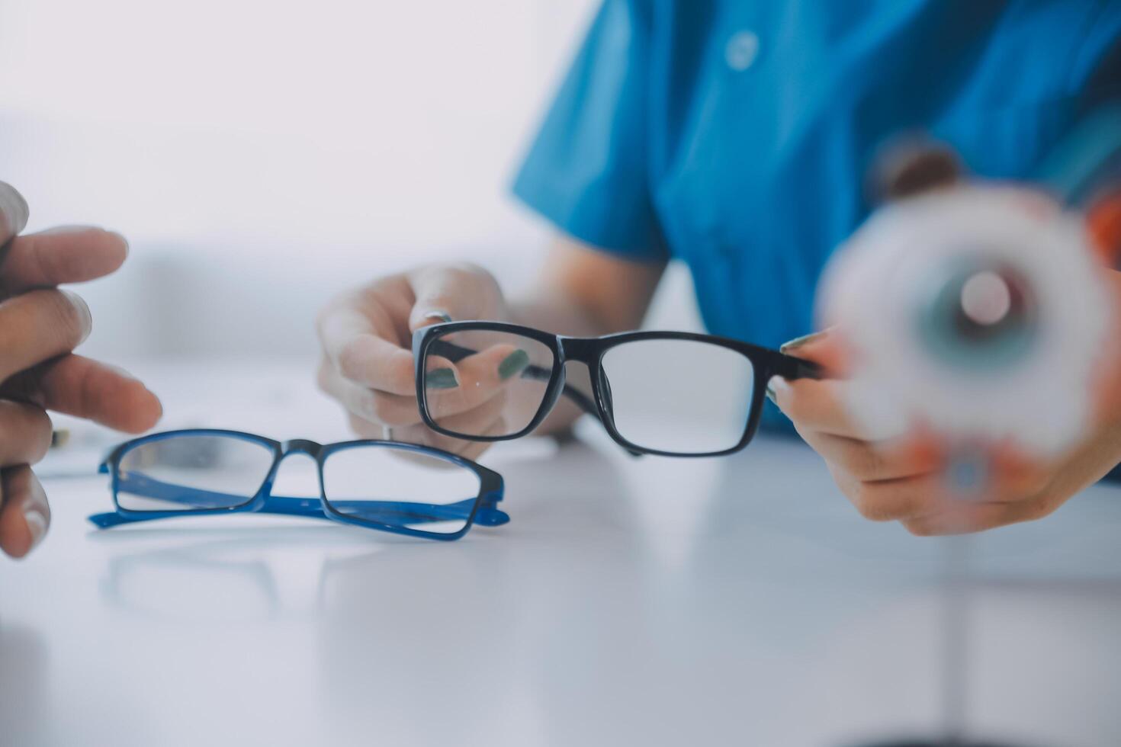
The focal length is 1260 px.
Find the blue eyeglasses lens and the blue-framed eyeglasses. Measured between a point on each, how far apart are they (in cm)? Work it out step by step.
Blue eyeglasses lens: at (191, 472), depth ≈ 44.7 cm
Blue-framed eyeglasses: at (338, 469), depth ≈ 42.9 cm
Offset in the image plane ≈ 5.6 cm
Depth offset = 44.7 - 42.9 = 1.8 cm
Distance = sqrt(offset in the image plane^2 + depth offset^2) = sqrt(5.6^2 + 1.8^2) = 5.9 cm
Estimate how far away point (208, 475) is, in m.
0.445
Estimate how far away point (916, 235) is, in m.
0.245
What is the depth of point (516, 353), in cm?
41.2
